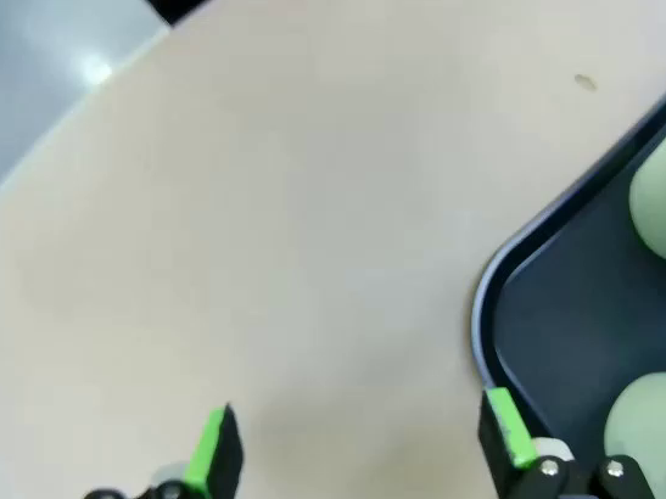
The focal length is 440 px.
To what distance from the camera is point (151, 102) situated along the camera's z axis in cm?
29.8

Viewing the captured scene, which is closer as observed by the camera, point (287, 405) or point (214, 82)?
point (287, 405)

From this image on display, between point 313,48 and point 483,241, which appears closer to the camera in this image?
point 483,241

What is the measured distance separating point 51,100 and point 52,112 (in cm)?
6.7

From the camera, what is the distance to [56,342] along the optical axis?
274mm

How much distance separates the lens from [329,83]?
273 millimetres

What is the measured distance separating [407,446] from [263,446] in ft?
0.266

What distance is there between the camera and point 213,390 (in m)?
0.246

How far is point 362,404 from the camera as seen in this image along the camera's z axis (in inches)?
9.07

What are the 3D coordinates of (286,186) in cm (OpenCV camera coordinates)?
(-2.8, -3.8, 26.3)

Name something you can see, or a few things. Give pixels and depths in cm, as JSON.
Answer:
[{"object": "black tray", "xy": [546, 312], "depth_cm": 22.2}]

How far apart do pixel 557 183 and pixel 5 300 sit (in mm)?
410

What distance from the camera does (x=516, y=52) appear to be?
0.834ft

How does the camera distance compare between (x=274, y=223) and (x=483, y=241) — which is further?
(x=274, y=223)

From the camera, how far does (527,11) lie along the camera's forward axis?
0.849 feet

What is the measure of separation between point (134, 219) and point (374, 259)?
0.162 metres

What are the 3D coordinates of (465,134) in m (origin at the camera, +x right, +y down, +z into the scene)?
(0.079, -0.068, 0.250)

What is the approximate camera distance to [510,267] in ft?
0.747
